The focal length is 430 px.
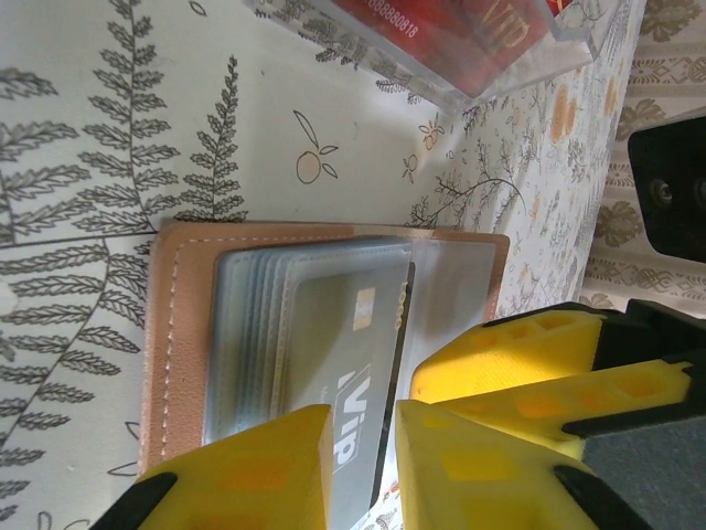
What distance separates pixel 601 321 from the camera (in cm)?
13.6

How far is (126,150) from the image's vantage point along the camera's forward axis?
2.76 inches

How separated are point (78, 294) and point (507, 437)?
0.245ft

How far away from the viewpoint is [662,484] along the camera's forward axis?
3.42 inches

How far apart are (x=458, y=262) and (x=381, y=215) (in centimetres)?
4.5

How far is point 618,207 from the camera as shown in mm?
615

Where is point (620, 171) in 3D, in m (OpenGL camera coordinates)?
(0.377, 0.134, -0.609)

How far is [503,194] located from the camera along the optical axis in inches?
9.25

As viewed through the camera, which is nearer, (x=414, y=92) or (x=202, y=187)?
(x=202, y=187)

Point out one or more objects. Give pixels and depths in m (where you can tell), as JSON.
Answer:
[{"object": "clear tray", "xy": [519, 72]}, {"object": "grey credit card", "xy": [348, 364], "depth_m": 0.114}, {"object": "open card holder", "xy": [177, 331], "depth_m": 0.079}]

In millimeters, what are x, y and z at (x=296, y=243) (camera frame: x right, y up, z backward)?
(-14, 5, -99)

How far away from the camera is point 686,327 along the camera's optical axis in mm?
126

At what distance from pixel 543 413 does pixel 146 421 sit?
0.085 metres

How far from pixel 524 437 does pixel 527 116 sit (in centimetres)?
20.0

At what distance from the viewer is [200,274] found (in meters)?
0.080

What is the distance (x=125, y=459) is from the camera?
8.2 cm

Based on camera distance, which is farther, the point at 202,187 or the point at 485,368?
the point at 485,368
